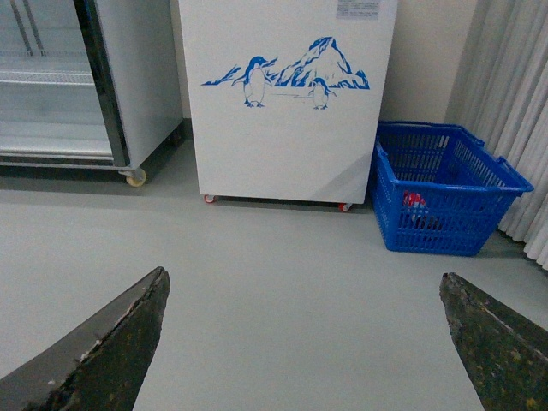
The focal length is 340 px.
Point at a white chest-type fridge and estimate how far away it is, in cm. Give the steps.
Pixel: (286, 74)
Edge pixels: (191, 104), (379, 104)
Size in pixels = 379 − 191 = 188 px
Actual size ≈ 49.2 cm
Depth = focal length × actual size ÷ size in pixels = 340 × 49.2 ÷ 188 = 89.0 cm
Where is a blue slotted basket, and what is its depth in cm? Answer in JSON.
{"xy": [465, 179], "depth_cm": 104.2}
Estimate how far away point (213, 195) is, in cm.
104.5
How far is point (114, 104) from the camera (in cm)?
87.6
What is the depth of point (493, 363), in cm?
7.9
